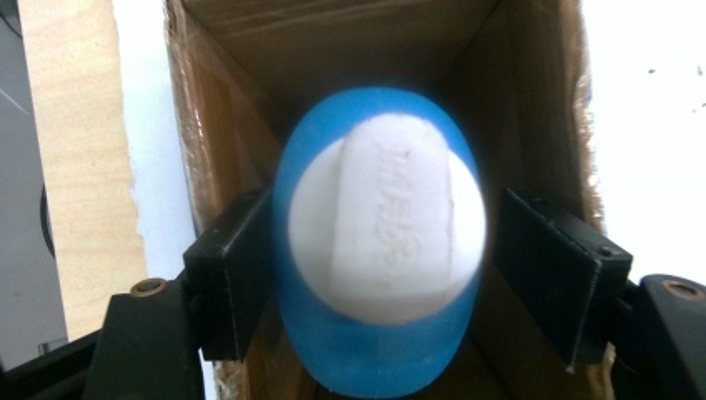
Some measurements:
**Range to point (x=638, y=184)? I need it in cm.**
24.2

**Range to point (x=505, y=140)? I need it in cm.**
12.5

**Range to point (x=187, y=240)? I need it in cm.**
26.3

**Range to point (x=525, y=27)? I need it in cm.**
10.2

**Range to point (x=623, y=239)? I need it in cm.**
24.2

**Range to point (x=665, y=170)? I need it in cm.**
24.2

